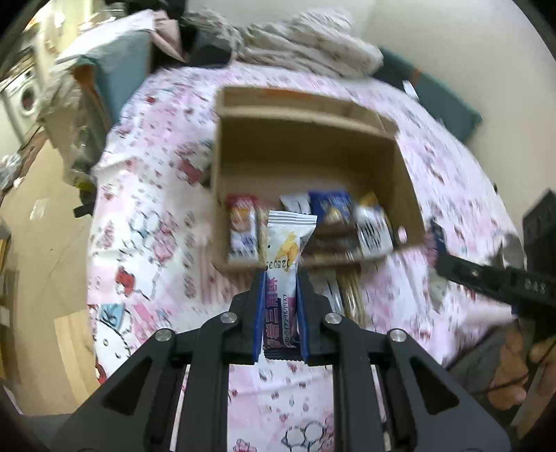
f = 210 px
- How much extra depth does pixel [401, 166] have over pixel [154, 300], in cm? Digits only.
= 7.1
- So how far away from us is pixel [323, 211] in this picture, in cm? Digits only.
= 31.9
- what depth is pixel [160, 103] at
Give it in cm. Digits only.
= 44.0
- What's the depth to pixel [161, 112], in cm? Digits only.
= 41.6
